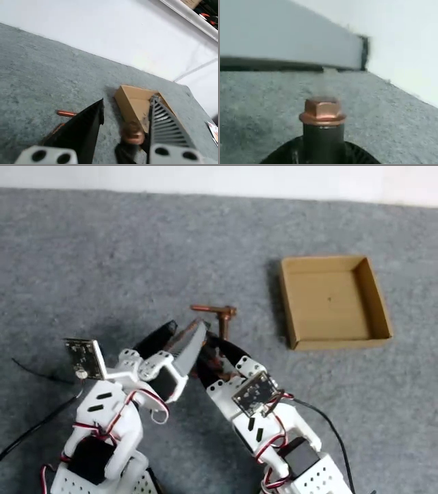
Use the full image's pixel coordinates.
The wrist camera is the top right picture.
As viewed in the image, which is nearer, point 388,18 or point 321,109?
point 321,109

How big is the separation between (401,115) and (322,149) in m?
0.332

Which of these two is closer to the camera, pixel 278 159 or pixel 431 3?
pixel 278 159

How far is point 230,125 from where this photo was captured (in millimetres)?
306

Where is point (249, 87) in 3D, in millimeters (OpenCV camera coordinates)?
(-117, 9, 383)

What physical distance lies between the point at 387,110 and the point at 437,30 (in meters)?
0.160

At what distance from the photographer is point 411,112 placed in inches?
16.83

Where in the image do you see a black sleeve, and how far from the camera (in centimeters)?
(321, 136), 10.3 centimeters

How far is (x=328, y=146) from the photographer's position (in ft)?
0.341

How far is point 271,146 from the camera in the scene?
291mm

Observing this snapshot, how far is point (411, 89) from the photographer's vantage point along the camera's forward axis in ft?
1.588

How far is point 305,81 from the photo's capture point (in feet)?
1.431

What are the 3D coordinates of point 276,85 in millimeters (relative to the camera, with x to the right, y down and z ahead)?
(-82, 5, 406)

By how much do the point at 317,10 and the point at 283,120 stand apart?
329mm

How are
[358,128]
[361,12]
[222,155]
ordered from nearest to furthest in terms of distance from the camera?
1. [222,155]
2. [358,128]
3. [361,12]

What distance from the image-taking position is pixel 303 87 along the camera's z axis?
418mm

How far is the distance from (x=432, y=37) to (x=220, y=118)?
0.354 meters

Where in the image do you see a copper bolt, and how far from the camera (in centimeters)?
(322,112), 10.5 centimeters

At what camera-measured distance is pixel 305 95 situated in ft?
1.306
